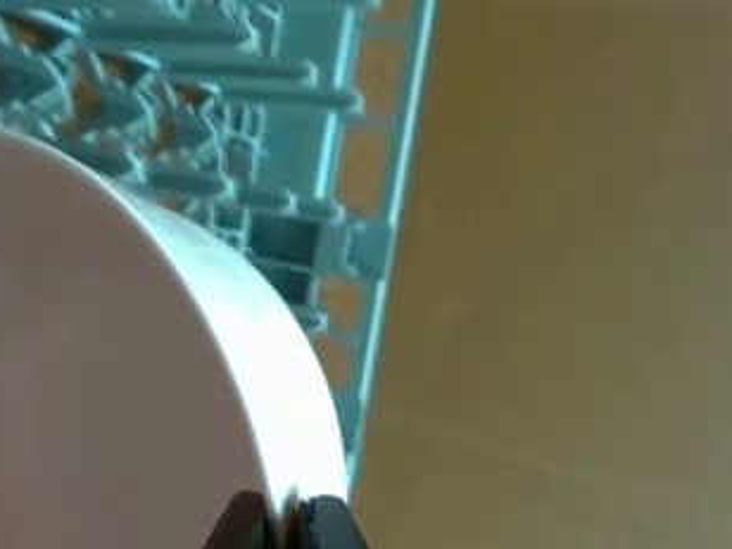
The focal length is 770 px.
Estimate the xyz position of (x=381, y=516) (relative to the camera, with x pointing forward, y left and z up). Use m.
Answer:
(0.677, -0.011, -0.209)

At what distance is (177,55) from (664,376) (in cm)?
44.8

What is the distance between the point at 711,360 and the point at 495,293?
16.5cm

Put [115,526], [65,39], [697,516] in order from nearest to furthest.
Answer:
[115,526] < [65,39] < [697,516]

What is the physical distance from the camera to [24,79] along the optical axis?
26.1cm

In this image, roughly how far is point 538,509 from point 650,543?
82mm

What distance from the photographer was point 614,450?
61.9 cm

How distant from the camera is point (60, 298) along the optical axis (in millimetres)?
147

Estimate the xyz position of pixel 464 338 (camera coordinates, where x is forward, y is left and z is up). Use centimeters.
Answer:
(66.2, -8.1, -5.3)

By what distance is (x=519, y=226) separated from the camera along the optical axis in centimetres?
65.3

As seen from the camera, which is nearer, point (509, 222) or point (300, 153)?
point (300, 153)

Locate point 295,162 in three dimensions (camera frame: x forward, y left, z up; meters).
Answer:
(0.426, 0.040, 0.062)

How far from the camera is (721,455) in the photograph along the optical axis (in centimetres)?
59.4

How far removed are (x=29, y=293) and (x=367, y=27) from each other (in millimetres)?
318

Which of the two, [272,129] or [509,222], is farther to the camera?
[509,222]

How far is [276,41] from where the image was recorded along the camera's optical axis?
430mm

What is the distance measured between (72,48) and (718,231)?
494mm

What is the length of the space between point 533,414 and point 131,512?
1.731ft

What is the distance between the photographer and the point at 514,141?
65.8 cm

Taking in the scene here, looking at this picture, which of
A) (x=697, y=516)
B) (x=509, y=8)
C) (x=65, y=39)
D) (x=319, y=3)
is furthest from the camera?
(x=509, y=8)

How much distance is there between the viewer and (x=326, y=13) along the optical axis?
0.417 m

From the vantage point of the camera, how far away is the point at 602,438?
0.622 metres
